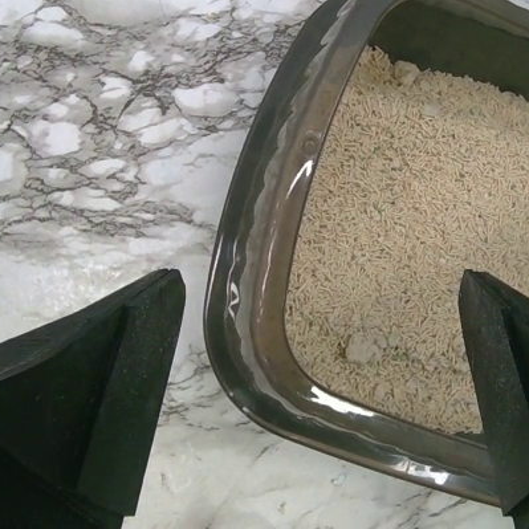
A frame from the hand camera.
Left/right offset of the litter box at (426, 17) with respect to the end effector?
5.0 centimeters to the right
how far forward must the claw go to be level with the litter box
17.3 centimeters
